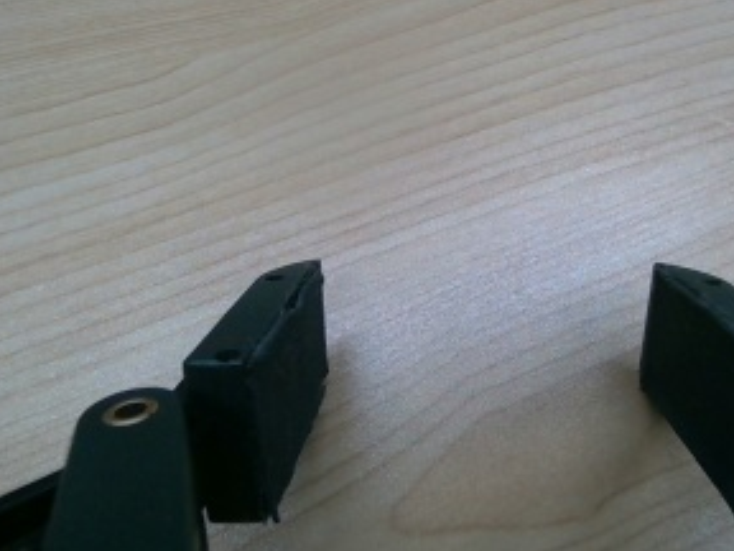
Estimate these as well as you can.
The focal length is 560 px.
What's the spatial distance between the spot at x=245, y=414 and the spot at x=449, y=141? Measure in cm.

9.1

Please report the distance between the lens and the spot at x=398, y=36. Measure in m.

0.157

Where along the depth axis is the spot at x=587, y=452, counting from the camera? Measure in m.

0.096

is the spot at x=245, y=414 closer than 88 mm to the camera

Yes.

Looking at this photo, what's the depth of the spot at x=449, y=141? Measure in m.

0.135

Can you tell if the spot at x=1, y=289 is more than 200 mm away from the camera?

No.

